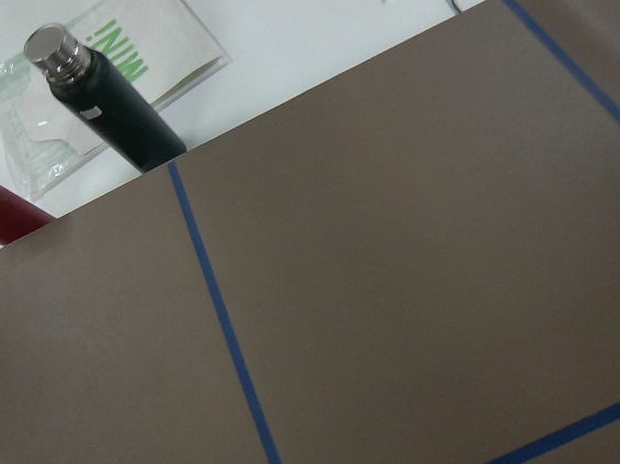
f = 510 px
The distance from the camera to the point at (536, 422) is 36.5 cm.
The depth of the point at (49, 380) is 48.3 cm.
From where the picture was taken, the point at (483, 231) is about 43.7 cm away.
Measured from the camera, the point at (565, 461) is 35.1 cm away.
The point at (616, 99) has a depth from the camera of 46.3 cm.
The z-distance from the camera to the point at (598, 264) is 40.1 cm.
From the lens, the point at (93, 209) is about 55.1 cm away.
